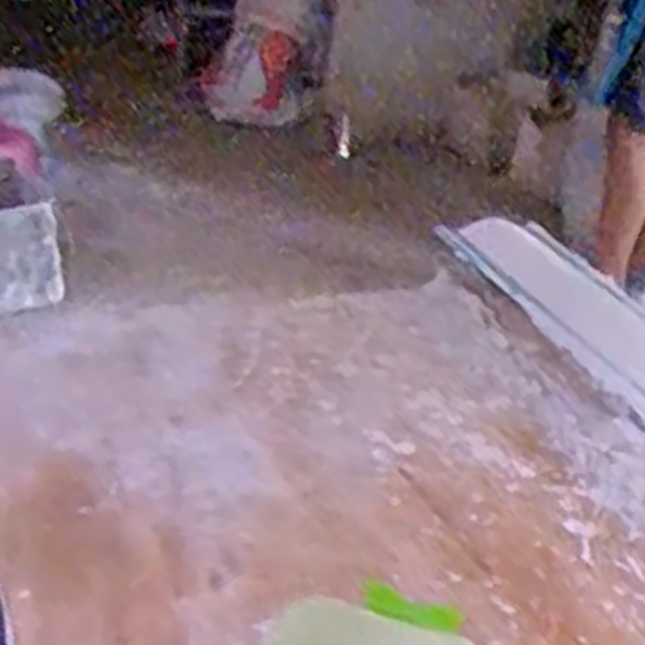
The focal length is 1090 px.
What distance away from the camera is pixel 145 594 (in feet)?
2.069

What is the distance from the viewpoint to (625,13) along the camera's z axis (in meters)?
2.676

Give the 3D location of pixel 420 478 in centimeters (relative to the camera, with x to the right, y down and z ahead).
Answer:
(6.9, 11.1, 76.2)

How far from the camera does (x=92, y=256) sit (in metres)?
2.785

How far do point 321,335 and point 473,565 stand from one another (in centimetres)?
30.2

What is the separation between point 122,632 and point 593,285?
0.574 metres

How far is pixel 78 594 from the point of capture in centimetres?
63.1

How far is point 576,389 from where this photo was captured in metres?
0.896

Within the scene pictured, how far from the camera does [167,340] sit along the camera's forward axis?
0.883 metres

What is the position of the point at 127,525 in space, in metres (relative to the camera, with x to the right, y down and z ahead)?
(-0.123, 0.129, 0.685)

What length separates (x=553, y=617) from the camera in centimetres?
65.7

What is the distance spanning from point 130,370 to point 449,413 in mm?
247

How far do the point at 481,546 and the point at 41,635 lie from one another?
0.285 m

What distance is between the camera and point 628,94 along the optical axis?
2731mm

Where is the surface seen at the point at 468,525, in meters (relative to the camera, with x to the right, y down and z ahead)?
(0.099, 0.138, 0.725)

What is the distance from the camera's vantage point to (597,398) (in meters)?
0.874

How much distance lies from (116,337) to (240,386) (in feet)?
0.381
